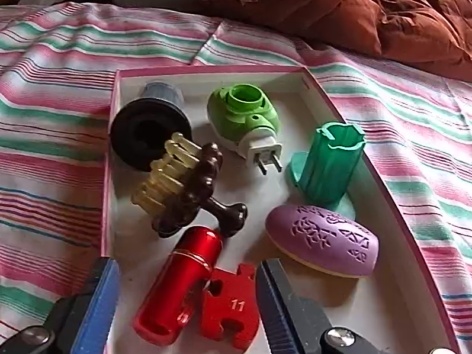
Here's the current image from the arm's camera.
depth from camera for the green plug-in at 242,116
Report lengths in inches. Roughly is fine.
Approximately 11 inches.
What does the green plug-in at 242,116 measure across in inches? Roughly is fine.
2 inches, roughly.
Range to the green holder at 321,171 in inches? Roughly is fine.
9 inches, roughly.
